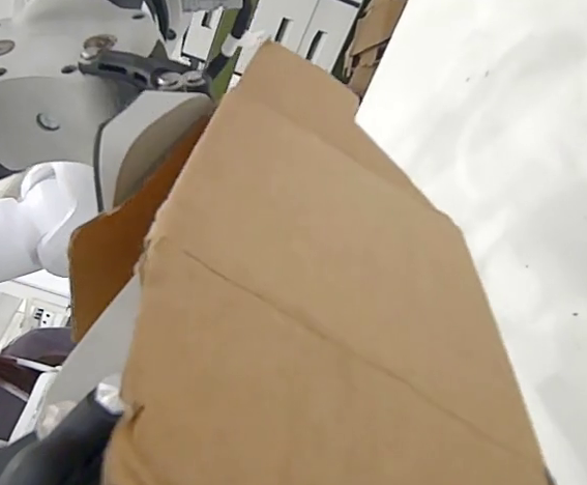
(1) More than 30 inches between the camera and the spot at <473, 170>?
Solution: no
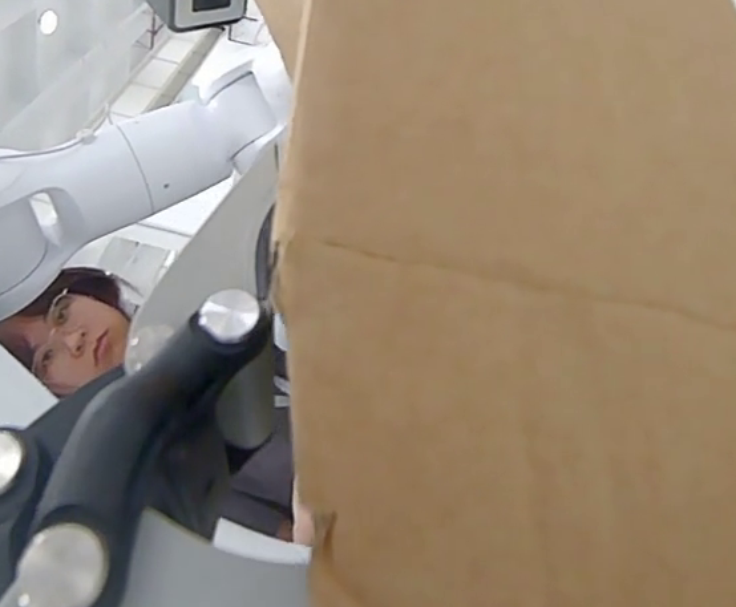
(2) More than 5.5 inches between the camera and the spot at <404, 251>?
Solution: no
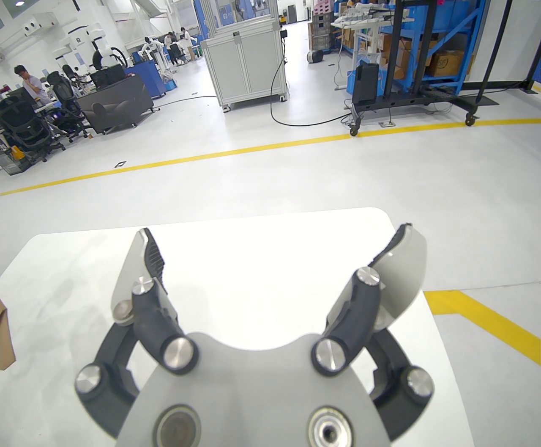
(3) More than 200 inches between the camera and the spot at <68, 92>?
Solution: no
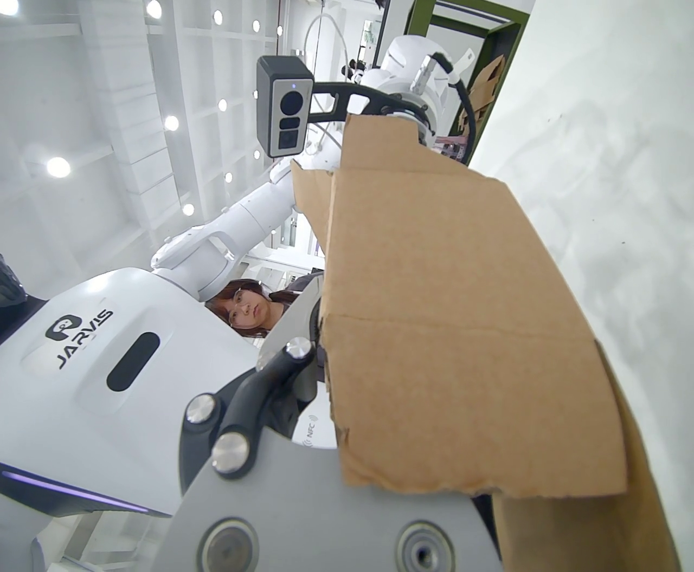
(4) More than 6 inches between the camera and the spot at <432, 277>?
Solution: no
